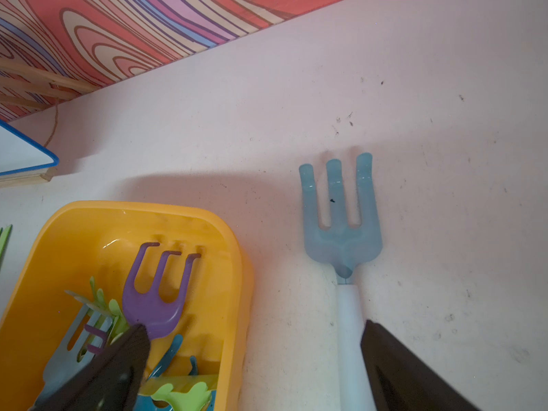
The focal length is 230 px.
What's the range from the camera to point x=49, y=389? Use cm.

22.4 cm

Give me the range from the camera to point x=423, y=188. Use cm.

21.9 cm

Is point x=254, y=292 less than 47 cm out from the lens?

yes

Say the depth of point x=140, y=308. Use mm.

225 mm

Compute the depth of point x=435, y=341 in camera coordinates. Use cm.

18.1 cm

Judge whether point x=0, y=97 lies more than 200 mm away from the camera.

yes

